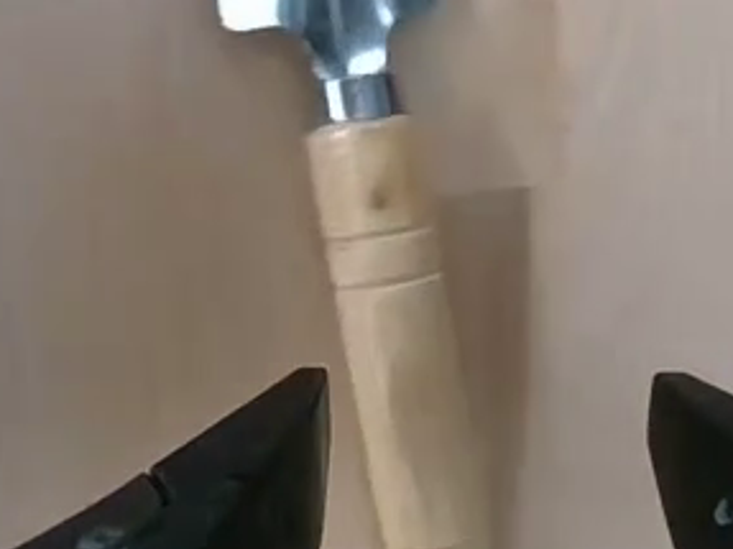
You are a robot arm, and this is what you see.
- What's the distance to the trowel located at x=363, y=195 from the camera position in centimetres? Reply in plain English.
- It's roughly 13.0 centimeters from the lens.
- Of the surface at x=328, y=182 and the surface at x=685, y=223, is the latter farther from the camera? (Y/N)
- Y
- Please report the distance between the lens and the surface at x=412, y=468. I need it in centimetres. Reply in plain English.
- Somewhere near 13.8 centimeters.
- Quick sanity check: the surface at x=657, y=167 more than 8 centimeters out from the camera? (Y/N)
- Y
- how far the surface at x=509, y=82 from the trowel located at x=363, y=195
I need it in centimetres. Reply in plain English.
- They're about 3.9 centimeters apart.
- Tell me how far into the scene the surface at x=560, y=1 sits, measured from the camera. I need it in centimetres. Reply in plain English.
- The surface at x=560, y=1 sits about 14.9 centimeters away.
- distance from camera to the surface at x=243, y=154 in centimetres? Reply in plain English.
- 13.8 centimeters from the camera.
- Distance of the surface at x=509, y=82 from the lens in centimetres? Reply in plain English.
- About 14.8 centimeters.
